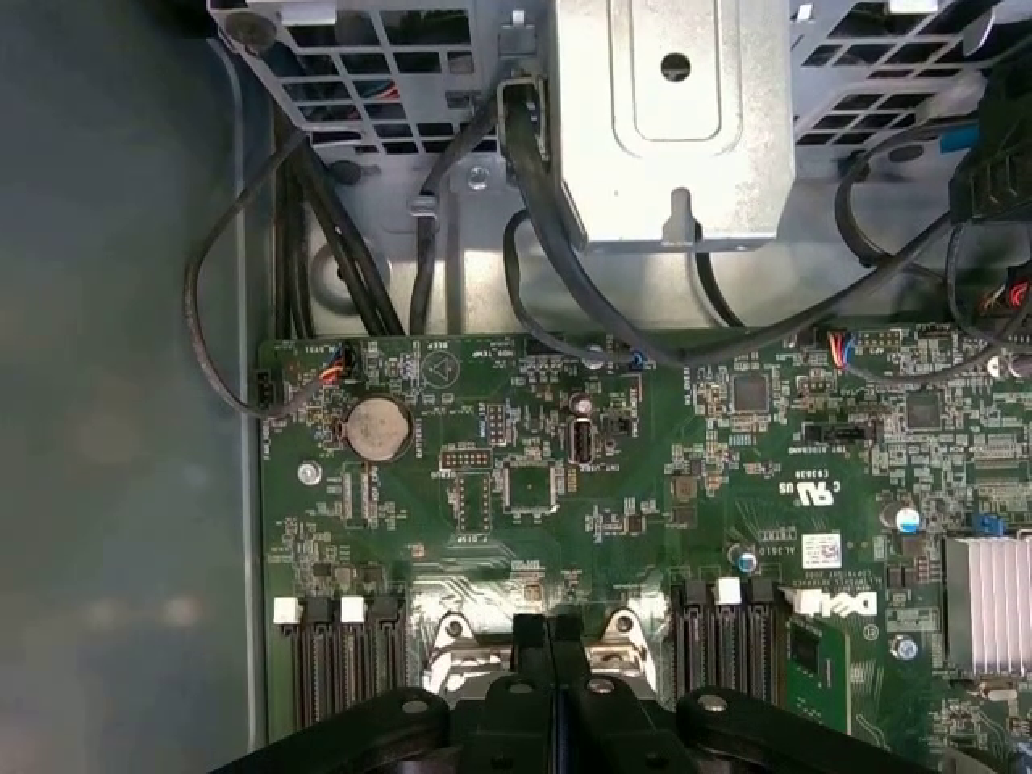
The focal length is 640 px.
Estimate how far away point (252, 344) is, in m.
0.208
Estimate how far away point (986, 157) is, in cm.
15.8
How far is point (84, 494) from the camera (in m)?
0.126
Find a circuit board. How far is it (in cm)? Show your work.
Pixel: (471, 482)
Endpoints: (265, 550), (942, 550)
Size in the image = 942 - 265 = 677 px
Real size ≈ 22.4 cm
Distance = focal length * real size / size in the image = 640 * 22.4 / 677 = 21.2 cm
